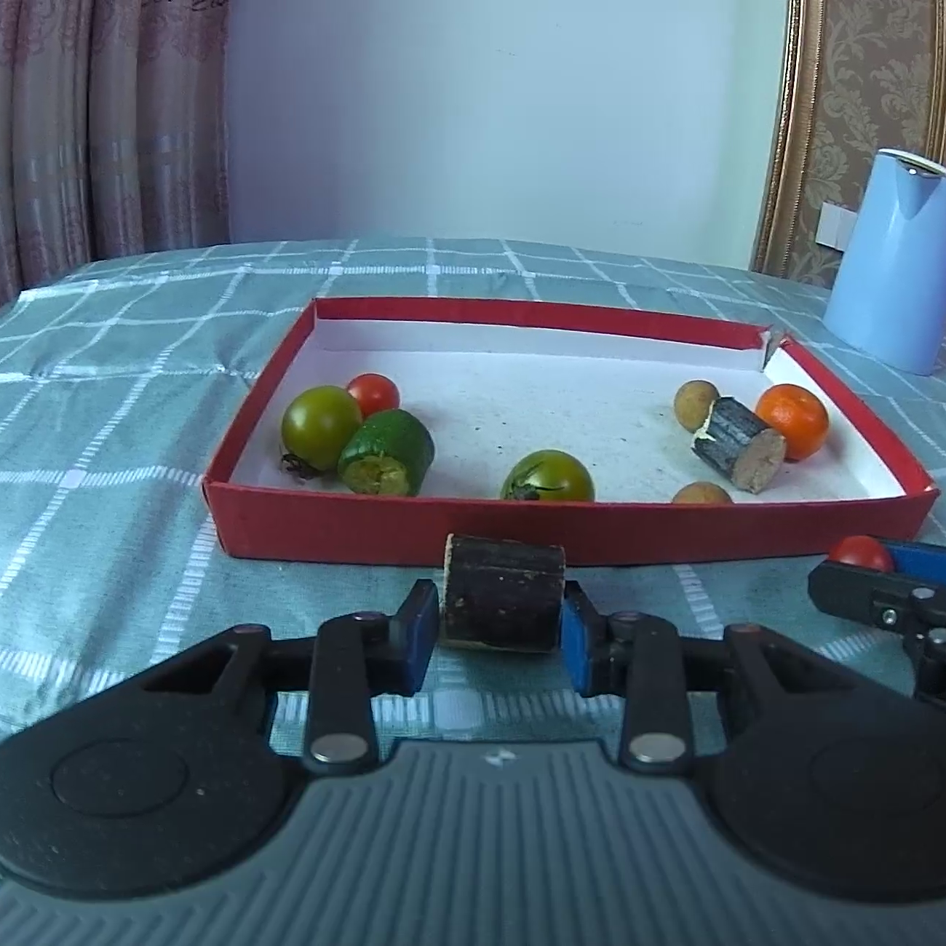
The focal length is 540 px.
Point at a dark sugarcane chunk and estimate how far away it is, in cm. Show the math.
Location: (504, 589)
Edges: (498, 648), (507, 540)
Size in the image = sqrt((507 - 498)^2 + (648 - 540)^2) = 108 px
Physical size ≈ 2.9 cm
Depth = focal length * physical size / size in the image = 540 * 2.9 / 108 = 14.5 cm
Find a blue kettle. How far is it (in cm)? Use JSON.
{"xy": [892, 297], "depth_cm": 43.5}
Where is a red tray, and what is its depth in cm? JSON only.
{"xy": [500, 379], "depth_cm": 30.5}
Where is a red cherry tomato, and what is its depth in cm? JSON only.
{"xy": [856, 550], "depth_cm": 15.8}
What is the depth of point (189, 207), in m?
1.02
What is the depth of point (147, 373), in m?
0.28
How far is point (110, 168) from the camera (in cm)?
68.8
